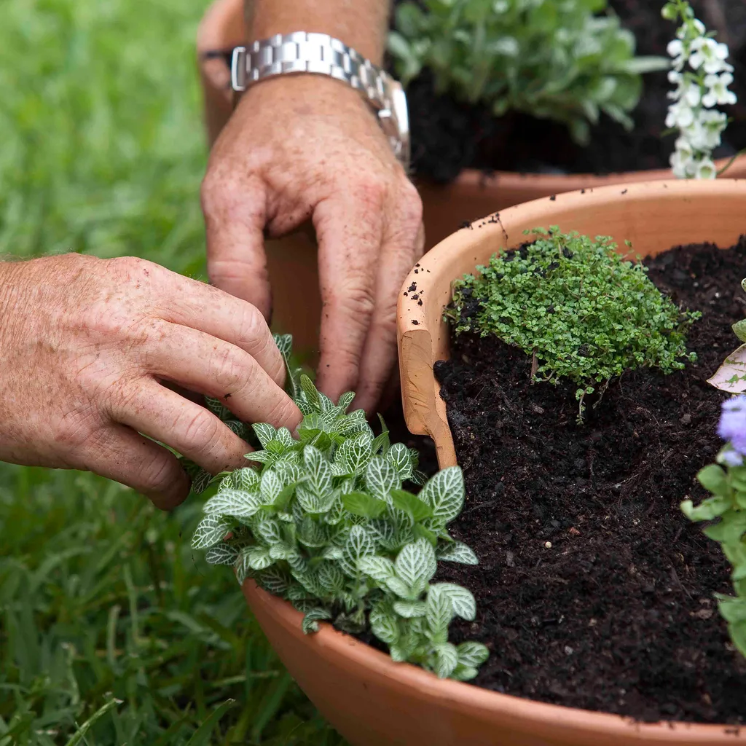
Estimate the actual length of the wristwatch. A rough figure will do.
close to 82 millimeters
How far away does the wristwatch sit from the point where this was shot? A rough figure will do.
Close to 584 millimeters.
